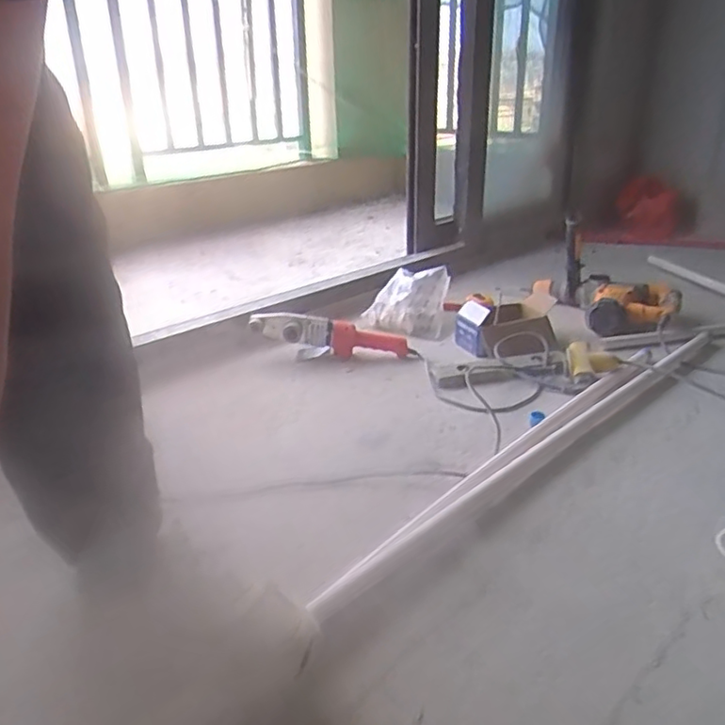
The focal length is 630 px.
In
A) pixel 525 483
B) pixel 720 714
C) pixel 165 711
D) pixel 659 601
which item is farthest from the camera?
pixel 525 483

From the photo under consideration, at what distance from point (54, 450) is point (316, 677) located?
1.079 feet

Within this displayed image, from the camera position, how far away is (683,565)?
0.786m

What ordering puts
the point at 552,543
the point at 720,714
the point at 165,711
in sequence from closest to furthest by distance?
the point at 165,711 < the point at 720,714 < the point at 552,543

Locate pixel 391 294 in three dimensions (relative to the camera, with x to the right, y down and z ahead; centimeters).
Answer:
(6.9, -16.5, 153.0)

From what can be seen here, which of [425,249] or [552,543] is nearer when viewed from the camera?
[552,543]

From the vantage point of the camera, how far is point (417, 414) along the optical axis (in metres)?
1.182

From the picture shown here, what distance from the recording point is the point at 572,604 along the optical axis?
2.416 feet

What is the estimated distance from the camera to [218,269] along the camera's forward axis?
219.3 cm

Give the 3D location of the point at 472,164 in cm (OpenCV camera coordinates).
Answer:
(32.0, -57.9, 185.4)

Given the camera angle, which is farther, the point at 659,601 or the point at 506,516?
the point at 506,516

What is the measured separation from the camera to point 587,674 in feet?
2.172

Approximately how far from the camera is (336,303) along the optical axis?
160.5 centimetres

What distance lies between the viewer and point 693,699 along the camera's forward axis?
2.121 feet

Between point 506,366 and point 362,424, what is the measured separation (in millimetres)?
320

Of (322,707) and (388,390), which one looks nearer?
(322,707)

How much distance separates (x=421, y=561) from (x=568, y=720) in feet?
0.733

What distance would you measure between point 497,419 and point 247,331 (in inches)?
23.26

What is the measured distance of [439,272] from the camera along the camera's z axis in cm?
155.6

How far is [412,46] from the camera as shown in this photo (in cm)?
168.1

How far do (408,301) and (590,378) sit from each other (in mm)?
485

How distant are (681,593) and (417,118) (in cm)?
138.7

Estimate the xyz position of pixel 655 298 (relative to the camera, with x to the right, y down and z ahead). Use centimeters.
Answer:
(68.9, -14.9, 149.0)
